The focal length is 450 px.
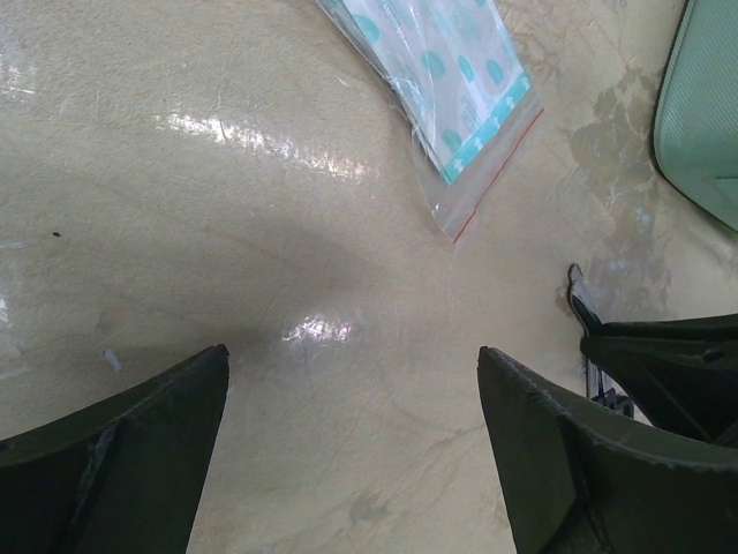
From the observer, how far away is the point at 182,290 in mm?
150

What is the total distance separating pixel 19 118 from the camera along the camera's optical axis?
4.70 inches

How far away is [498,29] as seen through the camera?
0.624ft

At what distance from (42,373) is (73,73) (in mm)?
87

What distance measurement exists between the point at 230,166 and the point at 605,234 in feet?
0.718

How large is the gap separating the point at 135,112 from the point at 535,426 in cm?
13.9

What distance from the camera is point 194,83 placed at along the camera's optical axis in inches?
5.48

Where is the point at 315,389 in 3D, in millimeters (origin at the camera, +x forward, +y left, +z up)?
(184, 25, -44)

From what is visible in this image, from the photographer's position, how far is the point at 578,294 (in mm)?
261

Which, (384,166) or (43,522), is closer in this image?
(43,522)

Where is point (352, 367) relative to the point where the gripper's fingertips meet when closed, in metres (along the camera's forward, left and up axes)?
(0.043, 0.002, -0.012)

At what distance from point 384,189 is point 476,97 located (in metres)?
0.057

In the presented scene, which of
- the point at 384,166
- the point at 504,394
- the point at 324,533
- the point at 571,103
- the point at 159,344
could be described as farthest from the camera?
the point at 571,103

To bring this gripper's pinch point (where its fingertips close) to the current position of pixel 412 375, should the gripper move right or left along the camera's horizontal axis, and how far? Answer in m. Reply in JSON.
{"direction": "right", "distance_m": 0.025}

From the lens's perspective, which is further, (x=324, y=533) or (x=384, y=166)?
(x=324, y=533)

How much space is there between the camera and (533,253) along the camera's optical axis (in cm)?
23.6

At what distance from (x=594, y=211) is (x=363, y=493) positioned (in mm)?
196

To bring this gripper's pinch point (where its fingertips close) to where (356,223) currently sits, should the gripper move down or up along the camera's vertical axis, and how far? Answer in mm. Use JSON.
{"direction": "up", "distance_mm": 47}

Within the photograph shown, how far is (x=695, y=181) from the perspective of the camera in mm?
270

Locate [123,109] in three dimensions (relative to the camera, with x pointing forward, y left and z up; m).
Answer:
(0.131, 0.075, 0.051)

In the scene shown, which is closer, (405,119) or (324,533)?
(405,119)

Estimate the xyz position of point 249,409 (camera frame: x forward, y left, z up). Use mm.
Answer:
(170, 48, -49)

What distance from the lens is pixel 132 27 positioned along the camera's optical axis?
5.05 inches

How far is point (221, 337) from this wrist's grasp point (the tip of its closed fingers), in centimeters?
4.8

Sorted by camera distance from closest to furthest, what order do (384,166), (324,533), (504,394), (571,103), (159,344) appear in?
(504,394)
(159,344)
(384,166)
(324,533)
(571,103)

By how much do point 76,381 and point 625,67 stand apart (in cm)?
29.5

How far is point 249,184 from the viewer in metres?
0.154
